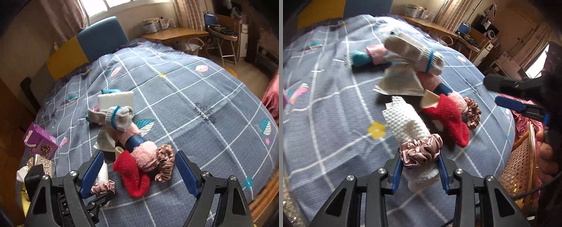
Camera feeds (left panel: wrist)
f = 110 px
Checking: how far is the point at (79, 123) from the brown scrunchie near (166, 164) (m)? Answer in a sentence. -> The Euclidean distance from the point at (79, 123) to the brown scrunchie near (166, 164) measures 0.334 m.
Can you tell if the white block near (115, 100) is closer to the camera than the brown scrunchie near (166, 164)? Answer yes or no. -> no
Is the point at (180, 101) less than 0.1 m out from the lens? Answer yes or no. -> no
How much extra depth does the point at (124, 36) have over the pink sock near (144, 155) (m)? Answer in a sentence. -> The additional distance from the camera to the point at (124, 36), beyond the pink sock near (144, 155), is 0.485 m.
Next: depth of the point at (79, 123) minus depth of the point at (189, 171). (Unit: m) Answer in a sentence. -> The distance from the camera to the point at (79, 123) minus the distance to the point at (189, 171) comes out to 0.279 m.
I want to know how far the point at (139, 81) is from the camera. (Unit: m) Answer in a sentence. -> The distance between the lens and the point at (139, 81) is 0.371 m.
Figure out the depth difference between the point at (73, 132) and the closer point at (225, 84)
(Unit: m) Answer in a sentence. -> From the viewpoint, the point at (73, 132) is farther than the point at (225, 84) by approximately 0.098 m.
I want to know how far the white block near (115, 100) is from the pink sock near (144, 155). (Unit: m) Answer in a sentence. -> Measured point to point, the white block near (115, 100) and the pink sock near (144, 155) are 0.158 m apart.
